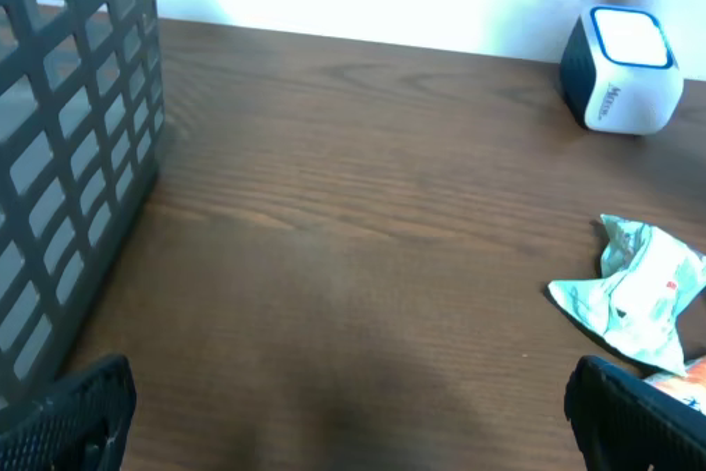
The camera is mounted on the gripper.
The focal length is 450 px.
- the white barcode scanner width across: 11.6 centimetres
